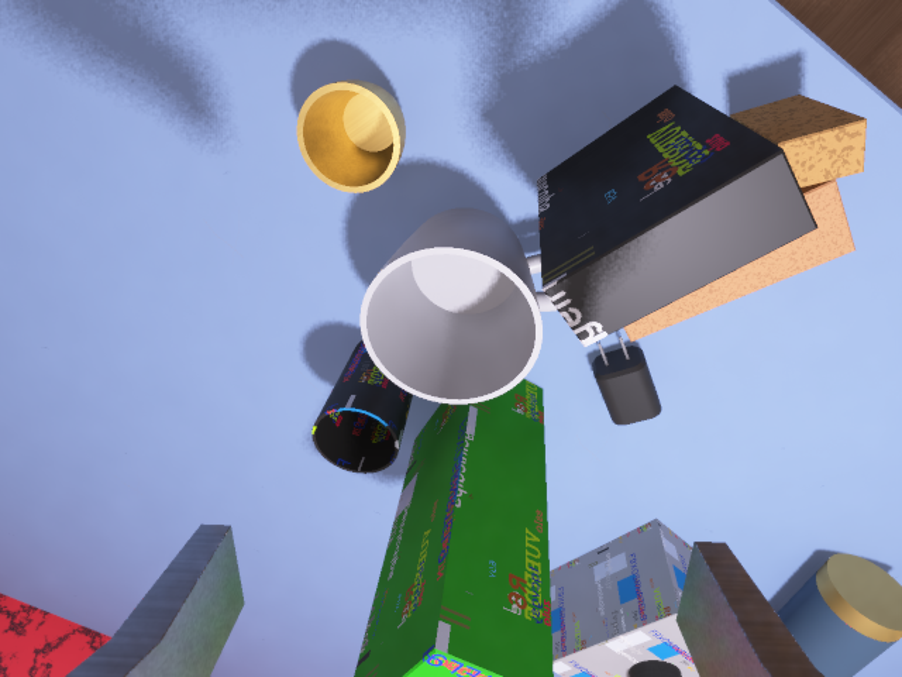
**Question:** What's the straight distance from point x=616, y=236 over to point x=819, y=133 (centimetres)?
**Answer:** 10.3 centimeters

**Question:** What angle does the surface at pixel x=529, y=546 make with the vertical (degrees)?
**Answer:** 0°

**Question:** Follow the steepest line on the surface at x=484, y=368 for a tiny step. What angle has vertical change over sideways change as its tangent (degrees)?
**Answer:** 84°

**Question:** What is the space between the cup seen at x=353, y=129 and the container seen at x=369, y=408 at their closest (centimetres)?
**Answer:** 10.8 centimeters

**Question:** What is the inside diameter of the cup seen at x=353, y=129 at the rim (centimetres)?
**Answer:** 4.2 centimeters

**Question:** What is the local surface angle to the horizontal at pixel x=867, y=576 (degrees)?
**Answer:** 90°

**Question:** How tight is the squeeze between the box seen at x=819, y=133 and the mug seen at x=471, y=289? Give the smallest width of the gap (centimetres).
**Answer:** 8.1 centimeters

